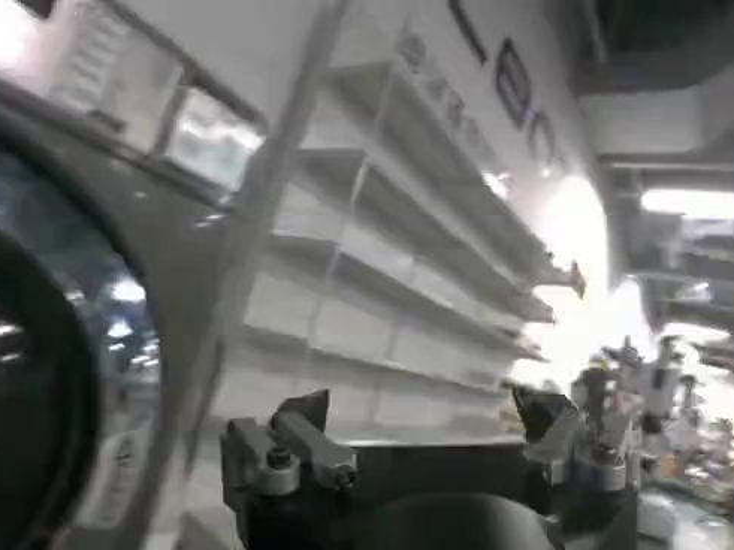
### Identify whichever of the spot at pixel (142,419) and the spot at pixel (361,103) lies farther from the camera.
the spot at pixel (361,103)

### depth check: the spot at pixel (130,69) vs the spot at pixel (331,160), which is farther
the spot at pixel (331,160)

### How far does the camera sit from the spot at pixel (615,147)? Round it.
around 552 cm

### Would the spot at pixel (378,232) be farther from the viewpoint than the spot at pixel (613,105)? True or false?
false

